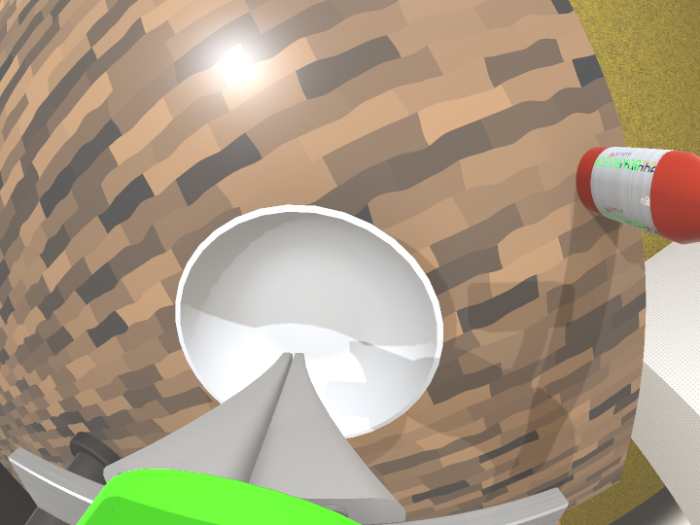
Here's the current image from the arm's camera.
Say the depth of the bowl at (x=313, y=310). Use meters. Format: JSON -> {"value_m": 0.183}
From where this photo was taken, how far away is the bottle at (x=644, y=190), in meters? Format: JSON -> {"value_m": 0.101}
Tell me by how much the spot at (x=570, y=485) is farther from the camera than the spot at (x=577, y=395). Use meters. Format: JSON -> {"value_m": 0.047}
